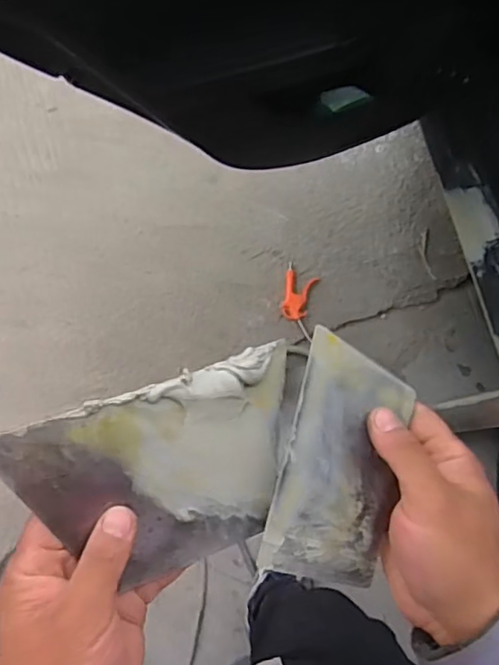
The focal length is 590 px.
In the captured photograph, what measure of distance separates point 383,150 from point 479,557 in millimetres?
1615

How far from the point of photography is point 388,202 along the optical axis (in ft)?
5.582

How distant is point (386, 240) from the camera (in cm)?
165.3

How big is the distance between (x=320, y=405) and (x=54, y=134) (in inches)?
66.39

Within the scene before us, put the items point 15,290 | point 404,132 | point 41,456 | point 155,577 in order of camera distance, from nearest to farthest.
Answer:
point 41,456 < point 155,577 < point 15,290 < point 404,132

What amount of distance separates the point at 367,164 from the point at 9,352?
1135 mm

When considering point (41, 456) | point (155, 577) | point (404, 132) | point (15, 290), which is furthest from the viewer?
point (404, 132)

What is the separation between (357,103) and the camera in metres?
1.118

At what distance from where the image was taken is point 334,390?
35.3 cm

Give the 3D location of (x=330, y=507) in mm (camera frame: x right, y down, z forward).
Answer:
(48, 104, 351)

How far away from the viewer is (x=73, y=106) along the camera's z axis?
1794 mm

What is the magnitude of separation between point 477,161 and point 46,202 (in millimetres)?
1133

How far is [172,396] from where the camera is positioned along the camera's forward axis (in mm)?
330

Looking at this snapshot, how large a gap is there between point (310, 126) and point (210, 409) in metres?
0.899

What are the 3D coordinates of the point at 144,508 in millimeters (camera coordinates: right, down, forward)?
(-59, 100, 330)

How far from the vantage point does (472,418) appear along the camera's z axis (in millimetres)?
1271

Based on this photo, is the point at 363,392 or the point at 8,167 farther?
the point at 8,167

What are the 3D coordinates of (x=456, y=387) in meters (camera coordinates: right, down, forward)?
(0.530, 0.141, 1.519)

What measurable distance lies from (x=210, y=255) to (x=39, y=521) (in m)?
1.351

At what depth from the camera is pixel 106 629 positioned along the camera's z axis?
28.6cm

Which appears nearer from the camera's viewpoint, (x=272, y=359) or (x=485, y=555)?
(x=485, y=555)

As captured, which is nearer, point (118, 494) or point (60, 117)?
point (118, 494)

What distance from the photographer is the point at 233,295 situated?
160.0 centimetres
